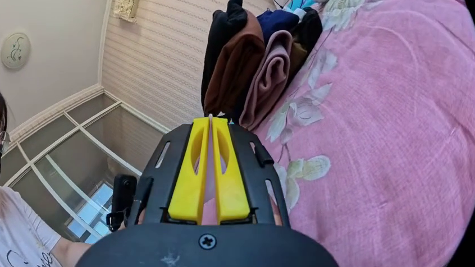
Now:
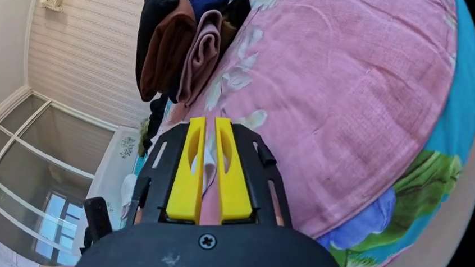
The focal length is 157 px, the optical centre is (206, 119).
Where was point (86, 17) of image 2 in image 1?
[159, 31]
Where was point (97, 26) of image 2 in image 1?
[170, 40]
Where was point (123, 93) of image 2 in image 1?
[190, 104]
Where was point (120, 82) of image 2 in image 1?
[188, 94]
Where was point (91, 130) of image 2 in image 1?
[155, 135]
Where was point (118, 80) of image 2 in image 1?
[187, 92]
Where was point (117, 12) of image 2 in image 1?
[188, 28]
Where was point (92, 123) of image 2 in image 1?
[157, 128]
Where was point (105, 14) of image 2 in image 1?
[177, 29]
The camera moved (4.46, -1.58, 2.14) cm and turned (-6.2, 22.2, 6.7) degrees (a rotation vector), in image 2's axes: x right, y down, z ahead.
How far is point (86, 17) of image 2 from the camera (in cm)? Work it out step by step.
Match in image 1: (159, 31)
Lens distortion: too large to triangulate
Depth ≈ 164.1 cm
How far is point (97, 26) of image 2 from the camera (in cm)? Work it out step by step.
Match in image 1: (170, 40)
Lens distortion: too large to triangulate
Depth ≈ 177.2 cm
